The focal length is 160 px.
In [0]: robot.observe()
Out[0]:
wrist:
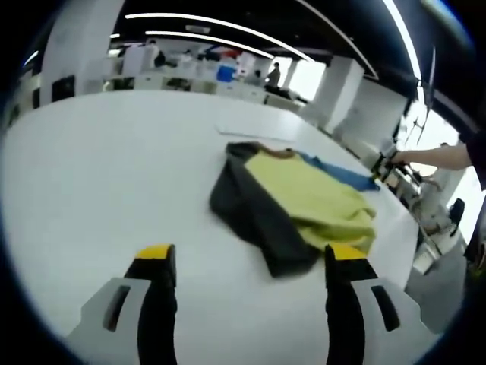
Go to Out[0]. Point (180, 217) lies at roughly nineteen centimetres from the camera.
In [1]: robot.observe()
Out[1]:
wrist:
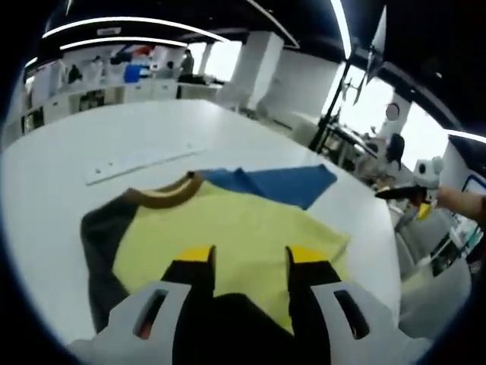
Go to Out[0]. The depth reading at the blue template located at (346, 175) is forty-seven centimetres.
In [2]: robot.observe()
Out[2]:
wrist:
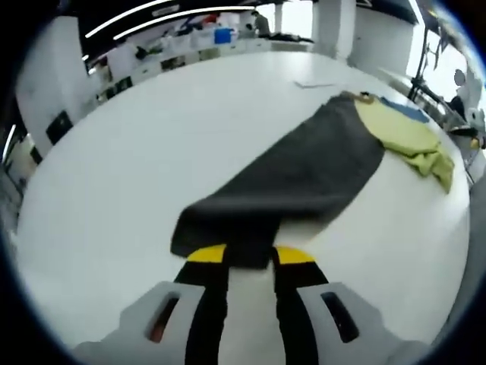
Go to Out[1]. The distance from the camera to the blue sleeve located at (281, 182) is thirty-six centimetres.
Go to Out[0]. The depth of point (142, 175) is twenty-two centimetres.
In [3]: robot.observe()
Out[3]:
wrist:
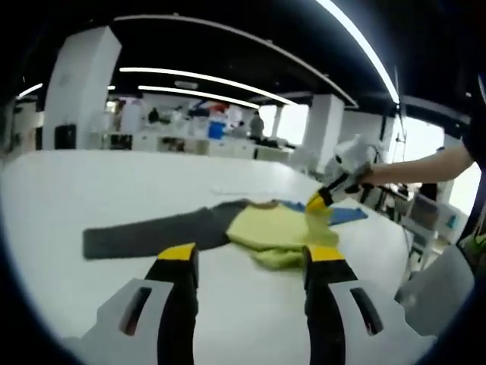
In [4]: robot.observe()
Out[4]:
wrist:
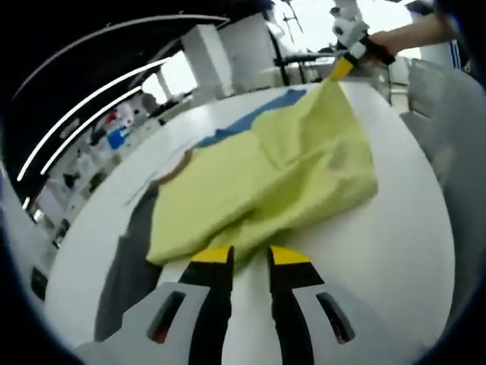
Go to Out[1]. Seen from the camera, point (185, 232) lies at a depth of eighteen centimetres.
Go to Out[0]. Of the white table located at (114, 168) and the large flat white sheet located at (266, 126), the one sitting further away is the large flat white sheet.
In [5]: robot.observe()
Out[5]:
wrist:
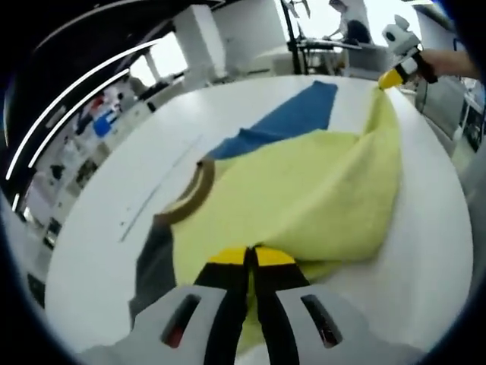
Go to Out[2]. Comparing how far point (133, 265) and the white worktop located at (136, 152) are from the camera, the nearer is point (133, 265).
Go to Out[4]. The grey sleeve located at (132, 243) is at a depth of twenty centimetres.
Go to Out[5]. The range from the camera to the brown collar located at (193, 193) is twenty-one centimetres.
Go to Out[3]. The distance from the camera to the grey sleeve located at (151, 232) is twenty-eight centimetres.
